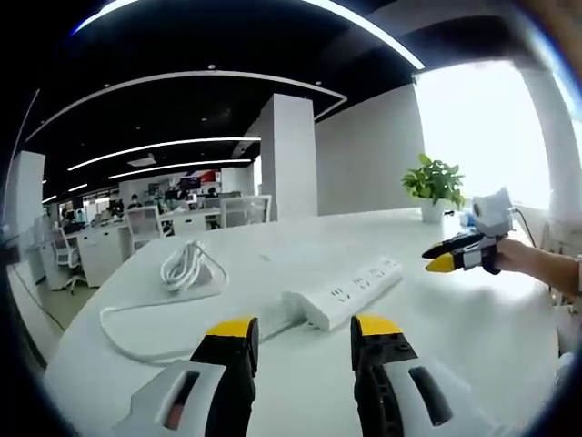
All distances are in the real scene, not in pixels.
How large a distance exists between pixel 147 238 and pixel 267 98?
2950 mm

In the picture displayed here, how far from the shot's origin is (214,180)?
488.1cm

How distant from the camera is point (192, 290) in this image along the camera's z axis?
0.906 feet

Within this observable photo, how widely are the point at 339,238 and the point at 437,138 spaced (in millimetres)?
2253

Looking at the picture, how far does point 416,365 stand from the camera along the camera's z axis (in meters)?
0.05

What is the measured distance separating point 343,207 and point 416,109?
211.7cm

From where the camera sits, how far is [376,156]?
8.555 feet

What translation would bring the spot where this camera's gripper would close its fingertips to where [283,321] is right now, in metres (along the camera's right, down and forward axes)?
(-0.017, 0.063, 0.094)

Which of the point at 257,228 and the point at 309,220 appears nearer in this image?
the point at 257,228

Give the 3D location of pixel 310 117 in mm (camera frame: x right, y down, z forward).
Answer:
(203, -1982, 3025)

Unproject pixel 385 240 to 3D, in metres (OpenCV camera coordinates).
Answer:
(0.270, 0.036, 0.565)

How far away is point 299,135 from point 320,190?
1.28m

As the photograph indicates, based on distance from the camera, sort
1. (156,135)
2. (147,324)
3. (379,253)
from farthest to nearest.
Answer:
(156,135), (379,253), (147,324)

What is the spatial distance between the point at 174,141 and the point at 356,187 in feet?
14.31

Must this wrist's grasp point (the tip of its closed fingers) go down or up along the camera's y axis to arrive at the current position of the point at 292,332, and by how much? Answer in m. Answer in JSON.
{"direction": "down", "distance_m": 0.067}

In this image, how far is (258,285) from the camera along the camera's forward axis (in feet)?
1.04

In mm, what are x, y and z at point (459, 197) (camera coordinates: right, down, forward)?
(809, -162, 711)

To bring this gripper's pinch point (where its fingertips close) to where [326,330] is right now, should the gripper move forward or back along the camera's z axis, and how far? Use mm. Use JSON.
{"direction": "forward", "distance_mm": 69}

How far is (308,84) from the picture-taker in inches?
89.97

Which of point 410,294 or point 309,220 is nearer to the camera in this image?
point 410,294

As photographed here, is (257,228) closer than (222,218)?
Yes

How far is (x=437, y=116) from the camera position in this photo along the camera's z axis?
5.355 ft

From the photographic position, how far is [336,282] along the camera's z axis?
0.24 metres

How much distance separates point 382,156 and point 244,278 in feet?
9.17

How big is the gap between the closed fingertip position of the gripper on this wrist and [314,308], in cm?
8.9

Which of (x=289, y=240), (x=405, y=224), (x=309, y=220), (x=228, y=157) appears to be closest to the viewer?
(x=289, y=240)

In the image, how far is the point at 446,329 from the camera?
0.16m
